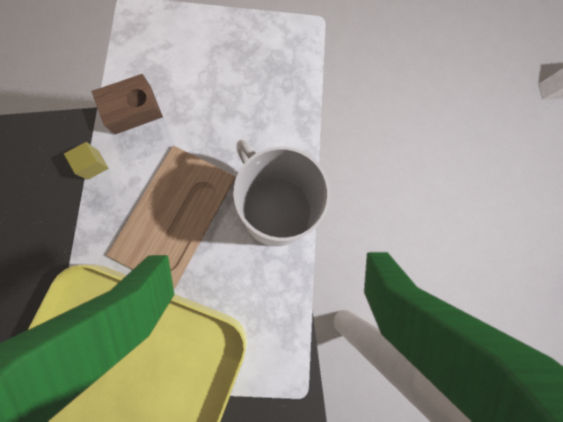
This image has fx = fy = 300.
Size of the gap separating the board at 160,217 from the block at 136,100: 0.05 m
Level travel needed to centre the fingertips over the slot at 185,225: 0.11 m
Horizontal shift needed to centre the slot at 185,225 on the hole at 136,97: 0.17 m
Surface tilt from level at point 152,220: 0 degrees
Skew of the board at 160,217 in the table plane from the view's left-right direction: 63 degrees
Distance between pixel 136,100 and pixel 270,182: 0.21 m
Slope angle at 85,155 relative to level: 1 degree
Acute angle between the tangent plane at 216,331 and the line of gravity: 90 degrees
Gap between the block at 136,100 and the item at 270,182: 0.13 m
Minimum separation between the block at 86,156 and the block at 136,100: 0.03 m
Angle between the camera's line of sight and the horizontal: 80 degrees
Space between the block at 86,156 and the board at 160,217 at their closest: 0.06 m
